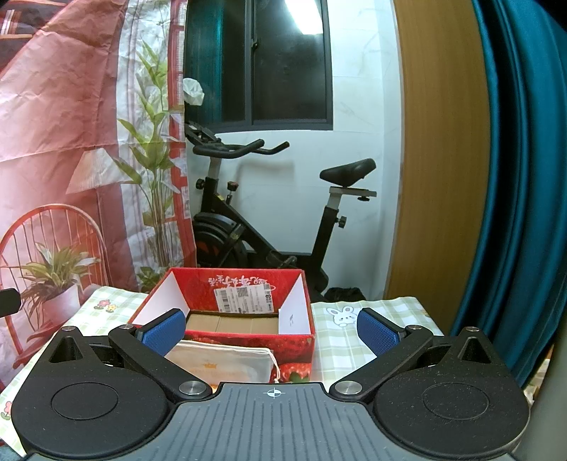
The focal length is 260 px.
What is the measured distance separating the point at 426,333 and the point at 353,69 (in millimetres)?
1445

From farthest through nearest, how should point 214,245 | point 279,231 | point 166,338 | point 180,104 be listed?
point 279,231 → point 214,245 → point 180,104 → point 166,338

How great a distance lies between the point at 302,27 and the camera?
1177 millimetres

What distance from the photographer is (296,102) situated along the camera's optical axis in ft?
4.49

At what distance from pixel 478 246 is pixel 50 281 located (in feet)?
4.18

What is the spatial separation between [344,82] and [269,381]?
1367 millimetres

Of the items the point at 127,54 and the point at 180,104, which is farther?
the point at 180,104

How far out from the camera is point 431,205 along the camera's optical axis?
2.234 feet

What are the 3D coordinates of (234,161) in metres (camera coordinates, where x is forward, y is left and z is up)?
(1.459, 0.215, 0.496)

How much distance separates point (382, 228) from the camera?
4.077 feet

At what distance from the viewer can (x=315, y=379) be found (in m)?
0.43

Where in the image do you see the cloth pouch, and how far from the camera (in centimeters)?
[227, 365], 33.3 centimeters

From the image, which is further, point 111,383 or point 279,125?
point 279,125

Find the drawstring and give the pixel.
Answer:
[278, 370]

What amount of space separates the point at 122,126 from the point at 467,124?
1.09 m

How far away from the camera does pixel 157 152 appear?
0.92 meters

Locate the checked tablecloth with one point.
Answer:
(340,344)

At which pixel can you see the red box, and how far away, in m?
(248,338), 0.371 m

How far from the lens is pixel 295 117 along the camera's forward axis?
1403 mm

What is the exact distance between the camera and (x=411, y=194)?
27.33 inches

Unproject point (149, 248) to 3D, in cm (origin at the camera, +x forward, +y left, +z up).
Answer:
(96.1, 47.7, -0.1)
